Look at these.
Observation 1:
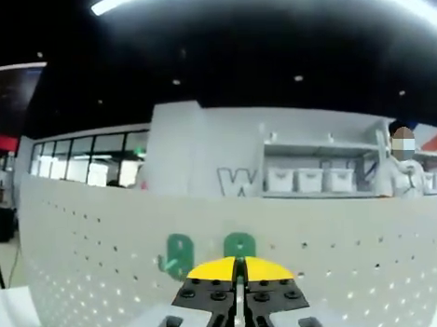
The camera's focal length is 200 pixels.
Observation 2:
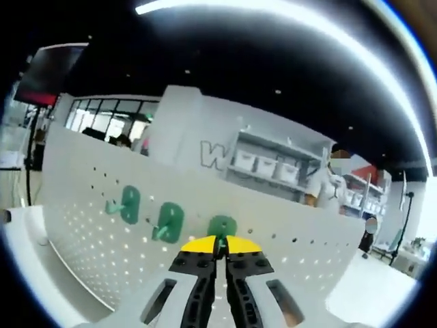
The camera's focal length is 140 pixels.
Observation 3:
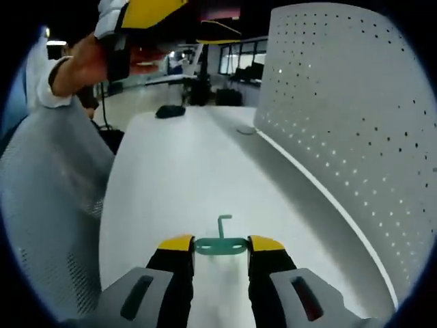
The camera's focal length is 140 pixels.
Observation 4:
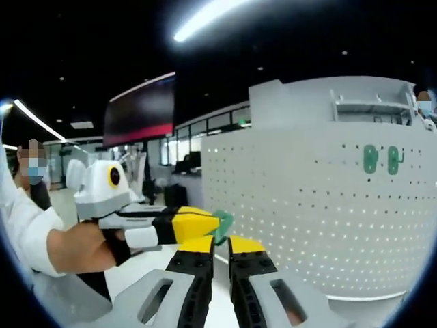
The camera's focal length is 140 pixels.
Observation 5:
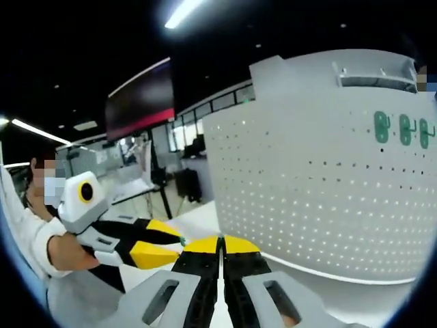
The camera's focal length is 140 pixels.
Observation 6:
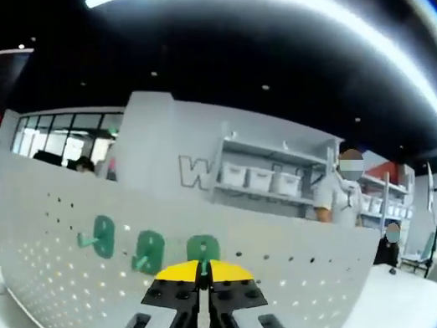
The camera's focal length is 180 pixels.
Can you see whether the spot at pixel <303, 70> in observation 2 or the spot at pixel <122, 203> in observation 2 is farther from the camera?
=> the spot at pixel <303, 70> in observation 2
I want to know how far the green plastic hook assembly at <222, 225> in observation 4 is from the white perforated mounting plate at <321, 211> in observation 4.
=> Somewhere around 0.6 ft.
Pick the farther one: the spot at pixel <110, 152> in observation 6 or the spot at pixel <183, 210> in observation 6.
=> It would be the spot at pixel <110, 152> in observation 6.
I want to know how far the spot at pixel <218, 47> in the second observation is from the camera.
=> Somewhere near 5.2 ft.
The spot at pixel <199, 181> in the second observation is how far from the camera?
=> Roughly 0.4 ft.
